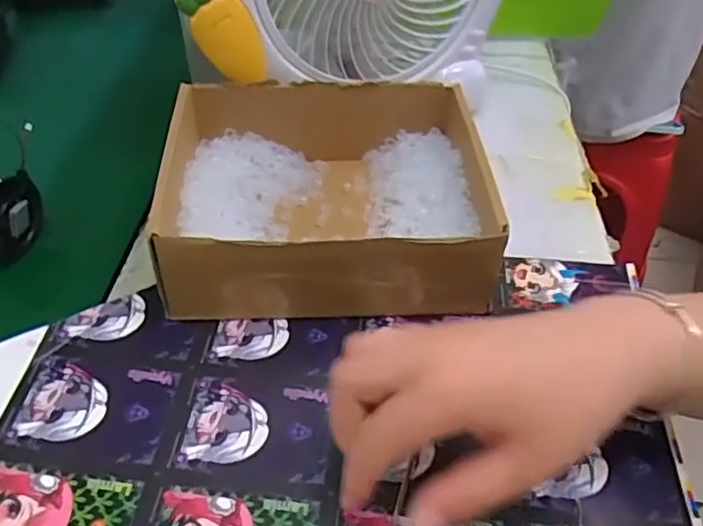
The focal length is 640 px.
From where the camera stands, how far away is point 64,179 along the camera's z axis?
0.630m

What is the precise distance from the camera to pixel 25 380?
14.40 inches

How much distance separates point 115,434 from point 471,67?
1.303 ft

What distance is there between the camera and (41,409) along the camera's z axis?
35.5cm

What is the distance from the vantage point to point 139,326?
15.73 inches

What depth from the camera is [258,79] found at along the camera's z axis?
0.484 metres

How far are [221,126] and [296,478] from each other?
0.912 ft

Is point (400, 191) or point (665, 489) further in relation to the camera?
point (400, 191)

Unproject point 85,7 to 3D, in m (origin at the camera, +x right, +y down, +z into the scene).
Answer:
(-0.295, -0.283, 0.710)

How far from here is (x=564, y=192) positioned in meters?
0.500

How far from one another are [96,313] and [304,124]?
0.208m

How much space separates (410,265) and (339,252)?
0.044 metres

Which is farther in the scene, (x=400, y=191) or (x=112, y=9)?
(x=112, y=9)

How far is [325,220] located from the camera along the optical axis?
0.468 metres

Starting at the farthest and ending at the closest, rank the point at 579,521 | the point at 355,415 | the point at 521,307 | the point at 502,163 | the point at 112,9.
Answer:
the point at 112,9, the point at 502,163, the point at 521,307, the point at 579,521, the point at 355,415

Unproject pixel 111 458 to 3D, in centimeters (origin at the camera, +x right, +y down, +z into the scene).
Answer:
(-12.7, 10.4, 34.1)

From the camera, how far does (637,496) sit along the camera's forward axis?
334 mm

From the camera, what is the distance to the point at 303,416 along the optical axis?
1.192 ft

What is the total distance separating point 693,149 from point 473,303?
3.953 feet

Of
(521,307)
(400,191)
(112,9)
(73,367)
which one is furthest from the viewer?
(112,9)

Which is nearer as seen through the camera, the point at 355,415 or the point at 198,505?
the point at 355,415

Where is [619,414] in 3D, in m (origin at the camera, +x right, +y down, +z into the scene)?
(0.112, 0.063, 0.270)

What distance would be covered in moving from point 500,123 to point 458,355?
33.1 cm
